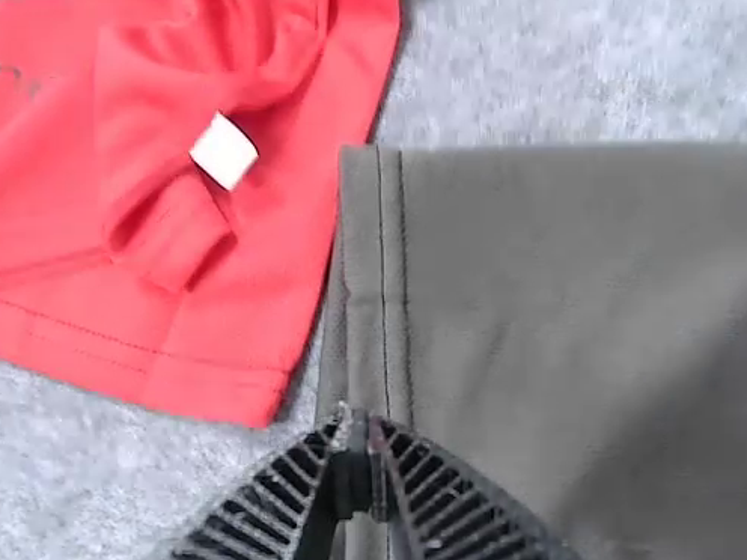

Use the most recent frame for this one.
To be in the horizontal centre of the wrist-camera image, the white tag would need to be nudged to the right.
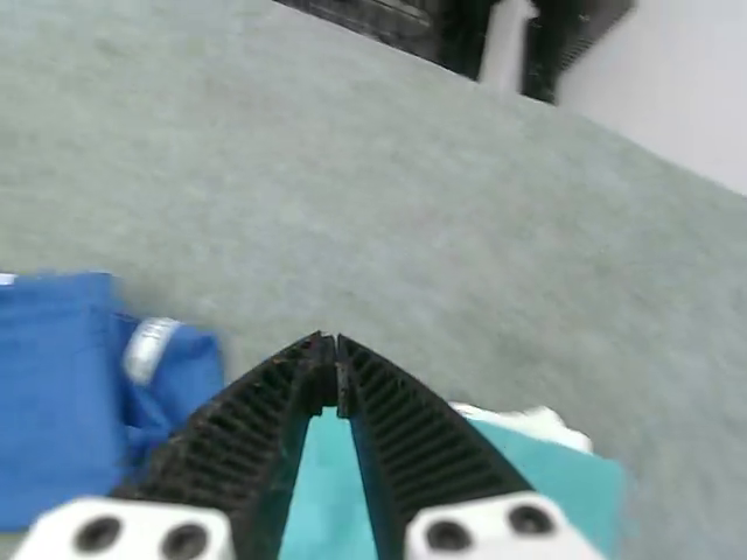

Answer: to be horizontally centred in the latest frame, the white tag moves right.
